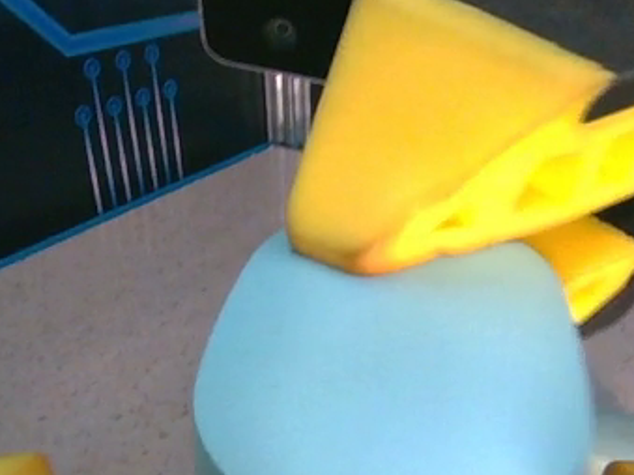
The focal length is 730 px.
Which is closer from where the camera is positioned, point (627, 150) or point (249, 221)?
point (627, 150)

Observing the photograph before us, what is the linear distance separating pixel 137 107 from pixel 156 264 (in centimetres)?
20.5

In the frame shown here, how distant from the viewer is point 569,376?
7.4cm

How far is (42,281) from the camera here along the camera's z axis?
1.803 feet

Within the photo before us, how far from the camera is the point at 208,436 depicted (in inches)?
2.78

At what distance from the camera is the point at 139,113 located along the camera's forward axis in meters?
0.708

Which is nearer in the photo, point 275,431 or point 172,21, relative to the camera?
point 275,431

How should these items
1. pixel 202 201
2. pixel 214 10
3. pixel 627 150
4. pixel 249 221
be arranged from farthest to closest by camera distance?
pixel 202 201
pixel 249 221
pixel 214 10
pixel 627 150

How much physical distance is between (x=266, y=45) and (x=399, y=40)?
0.335ft

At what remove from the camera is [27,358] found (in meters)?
0.455

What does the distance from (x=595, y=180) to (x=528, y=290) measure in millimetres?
22

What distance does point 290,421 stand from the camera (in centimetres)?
7.0

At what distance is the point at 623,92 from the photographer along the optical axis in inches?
3.25

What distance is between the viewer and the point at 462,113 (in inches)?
3.28

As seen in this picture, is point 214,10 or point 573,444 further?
point 214,10

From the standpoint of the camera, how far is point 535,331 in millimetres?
79

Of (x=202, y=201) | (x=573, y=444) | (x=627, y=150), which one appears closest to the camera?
(x=573, y=444)

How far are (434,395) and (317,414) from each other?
0.012 metres

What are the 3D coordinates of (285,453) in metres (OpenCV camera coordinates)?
(-0.003, 0.020, 0.067)

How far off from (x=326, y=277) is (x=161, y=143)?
2.230 ft

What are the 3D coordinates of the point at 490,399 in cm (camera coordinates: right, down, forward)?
(1.7, 1.6, 7.1)

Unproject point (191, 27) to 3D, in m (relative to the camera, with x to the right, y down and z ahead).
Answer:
(-0.128, -0.215, 0.741)

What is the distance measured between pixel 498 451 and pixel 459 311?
0.72 inches
